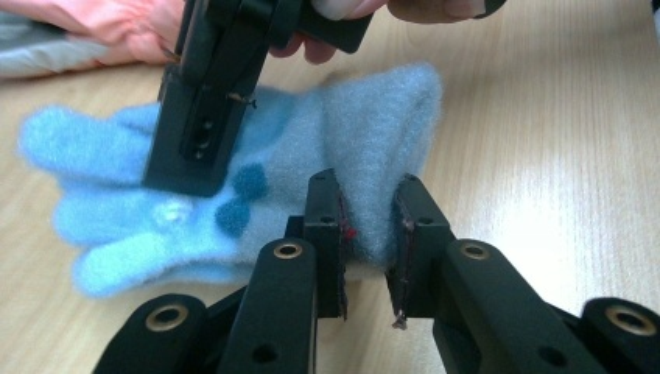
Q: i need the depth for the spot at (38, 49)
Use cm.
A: 22.0 centimetres
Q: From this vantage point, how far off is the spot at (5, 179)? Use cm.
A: 19.7 centimetres
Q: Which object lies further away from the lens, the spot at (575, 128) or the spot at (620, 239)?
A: the spot at (575, 128)
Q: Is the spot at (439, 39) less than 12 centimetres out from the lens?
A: no
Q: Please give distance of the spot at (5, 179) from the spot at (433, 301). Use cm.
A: 24.8 centimetres
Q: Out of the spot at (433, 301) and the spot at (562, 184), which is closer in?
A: the spot at (433, 301)
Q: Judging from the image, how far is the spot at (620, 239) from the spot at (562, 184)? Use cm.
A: 2.9 centimetres
